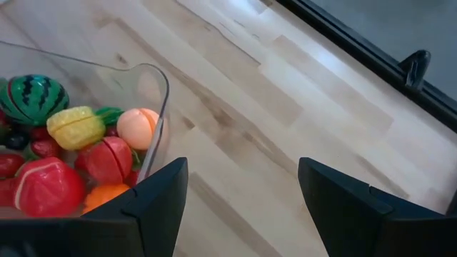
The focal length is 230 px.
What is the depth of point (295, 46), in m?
0.39
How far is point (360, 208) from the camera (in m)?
0.07
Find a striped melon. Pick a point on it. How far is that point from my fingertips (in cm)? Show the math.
Where the fingertips would meet: pixel (250, 167), depth: about 10.9 cm
Striped melon: pixel (33, 96), depth: about 25.0 cm
Forward = object depth - fingertip depth = 25.0 - 10.9 = 14.1 cm
Right of the fingertips: about -22.0 cm
Down from the fingertips: about -5.3 cm
Straight-line distance = sqrt(forward^2 + right^2 + down^2) = sqrt(14.1^2 + (-22.0)^2 + (-5.3)^2) = 26.7 cm
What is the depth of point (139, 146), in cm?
26.3
